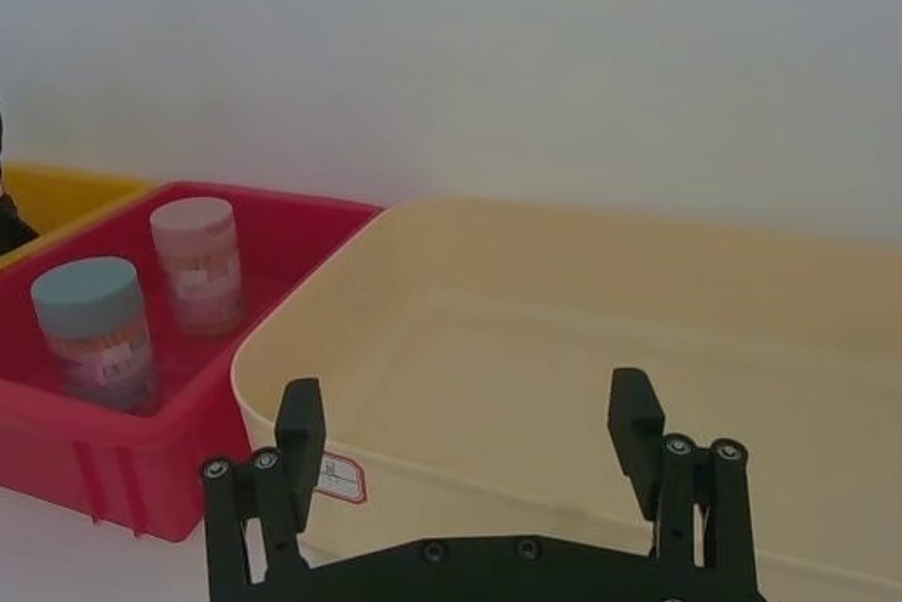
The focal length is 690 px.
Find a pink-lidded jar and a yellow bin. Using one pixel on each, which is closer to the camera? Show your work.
Pink-lidded jar: at (194, 229), depth ≈ 40.7 cm
Yellow bin: at (58, 199), depth ≈ 52.9 cm
Depths: 40.7 < 52.9
Closer: pink-lidded jar
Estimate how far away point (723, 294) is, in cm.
42.3
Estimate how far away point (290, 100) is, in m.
0.481
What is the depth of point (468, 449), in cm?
36.4
